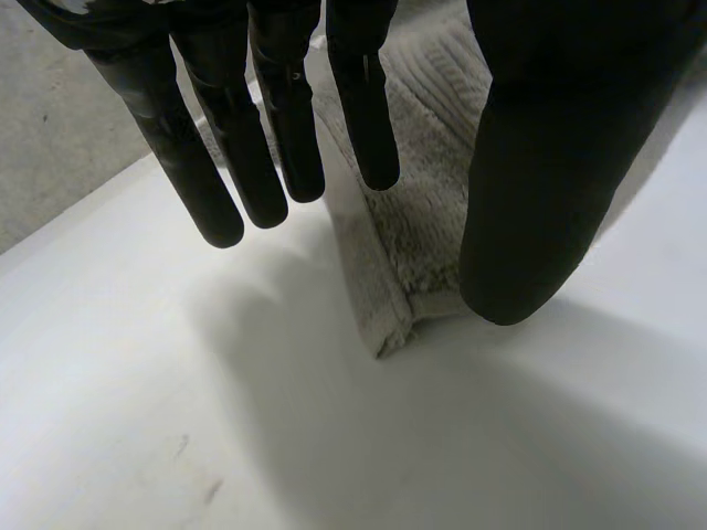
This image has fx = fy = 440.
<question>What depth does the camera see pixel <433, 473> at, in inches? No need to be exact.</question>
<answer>about 4 in</answer>
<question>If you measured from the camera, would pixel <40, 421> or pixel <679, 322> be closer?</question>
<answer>pixel <679, 322></answer>
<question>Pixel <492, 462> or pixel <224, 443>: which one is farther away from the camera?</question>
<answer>pixel <224, 443></answer>
